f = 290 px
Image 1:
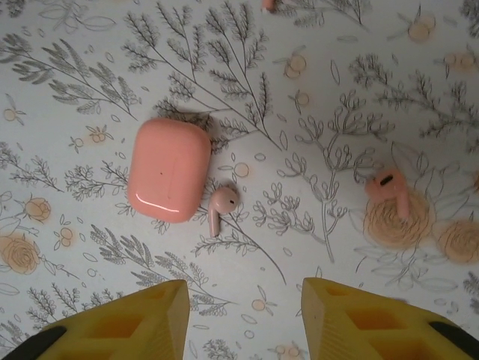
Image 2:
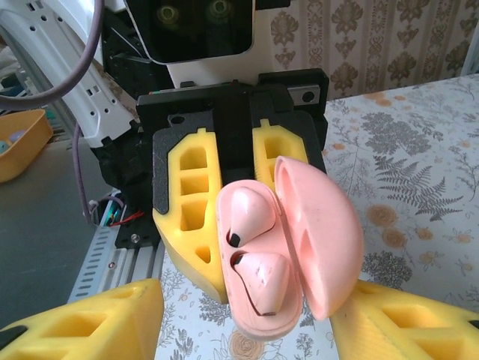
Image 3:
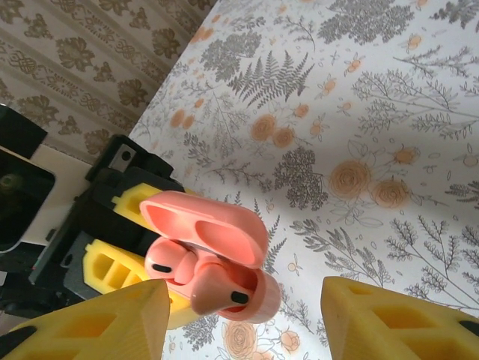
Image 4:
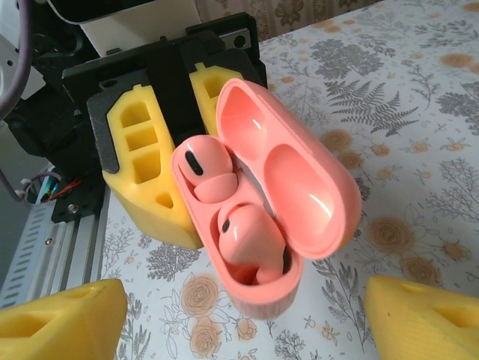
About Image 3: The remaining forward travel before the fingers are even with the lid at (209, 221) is 1.6 centimetres.
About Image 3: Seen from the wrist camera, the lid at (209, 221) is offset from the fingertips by 1.2 centimetres to the left.
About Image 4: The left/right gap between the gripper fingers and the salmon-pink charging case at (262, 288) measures 0.4 centimetres to the right.
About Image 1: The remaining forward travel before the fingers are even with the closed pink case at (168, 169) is 8.1 centimetres.
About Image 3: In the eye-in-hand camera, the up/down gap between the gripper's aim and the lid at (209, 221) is 1.6 centimetres up.
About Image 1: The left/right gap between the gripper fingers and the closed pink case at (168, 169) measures 4.1 centimetres to the left.
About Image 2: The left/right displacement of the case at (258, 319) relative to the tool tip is 0.3 centimetres to the right.
